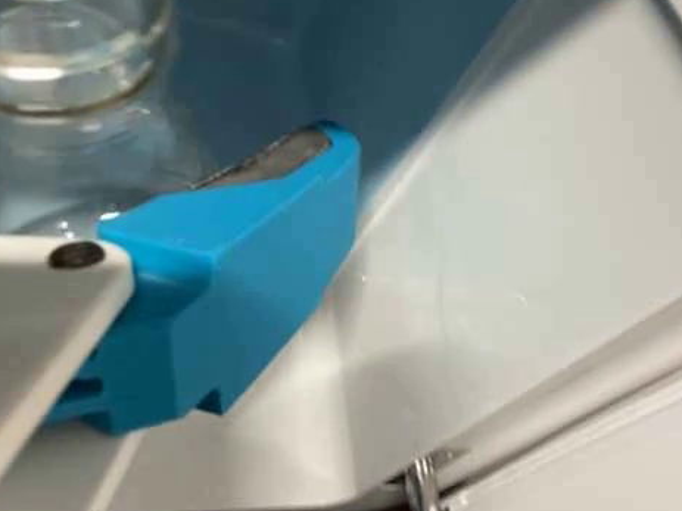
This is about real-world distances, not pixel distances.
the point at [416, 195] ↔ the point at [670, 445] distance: 9.6 cm
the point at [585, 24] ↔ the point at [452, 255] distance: 6.3 cm
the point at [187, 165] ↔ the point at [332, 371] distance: 9.1 cm
